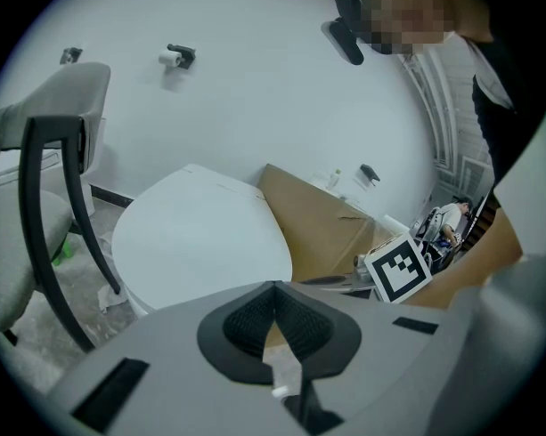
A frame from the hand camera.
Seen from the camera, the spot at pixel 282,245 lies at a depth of 37 centimeters.
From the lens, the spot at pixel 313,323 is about 6 centimeters away.
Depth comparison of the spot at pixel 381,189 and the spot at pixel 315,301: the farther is the spot at pixel 381,189.
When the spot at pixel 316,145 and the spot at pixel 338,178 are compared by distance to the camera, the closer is the spot at pixel 338,178.
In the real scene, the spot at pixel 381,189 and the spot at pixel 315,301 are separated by 188 centimeters, point to point.
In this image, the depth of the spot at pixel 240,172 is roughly 86 centimeters.
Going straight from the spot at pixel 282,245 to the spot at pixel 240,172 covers 66 centimeters.
